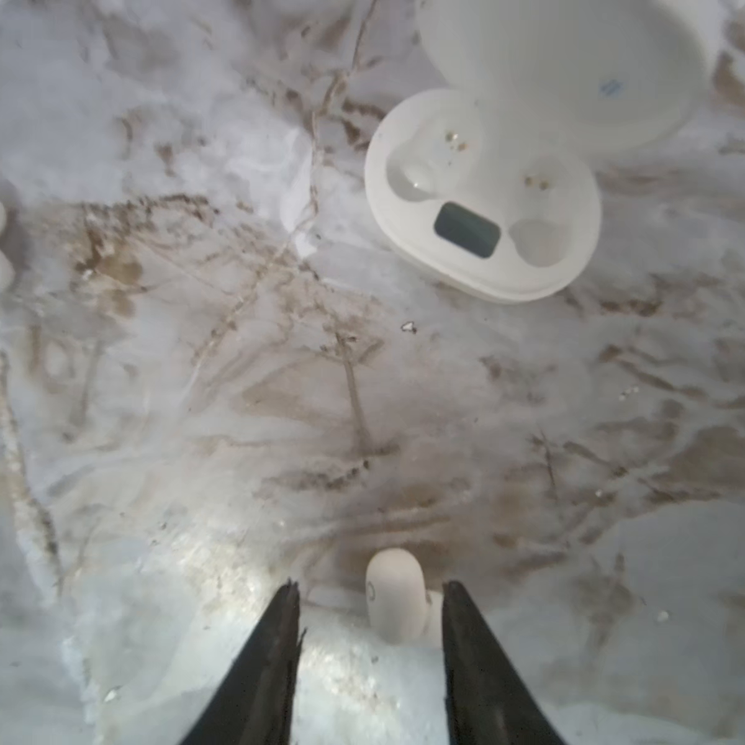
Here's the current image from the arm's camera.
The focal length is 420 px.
Q: You're looking through the wrist camera. How would you move to aim straight at the white charging case at (483, 213)? [mm]
A: Right 26 millimetres; up 74 millimetres
Q: Project the fingertip-to-white charging case at (483, 213) vector onto the approach axis: how long is it? [mm]
A: Around 43 millimetres
